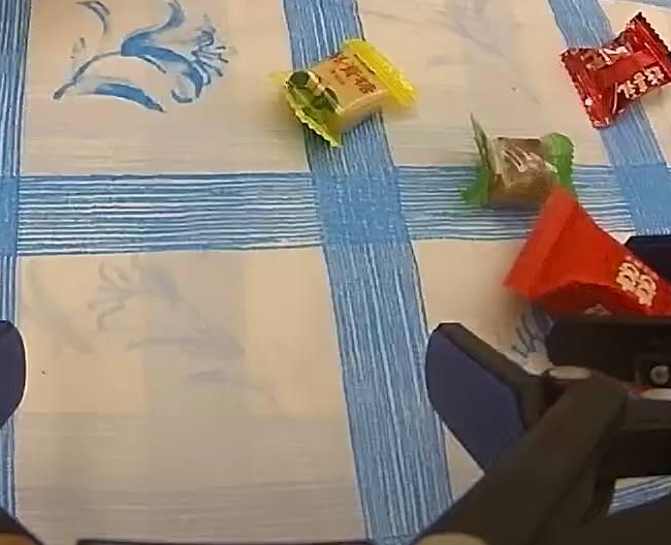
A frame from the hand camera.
depth at the spot at (236, 83) ... 25 cm
sensor-to-spot at (368, 135) distance ... 25 cm
depth order the spot at (525, 54) vs the spot at (546, 160) - farther ... the spot at (525, 54)
depth at the spot at (643, 296) ... 22 cm
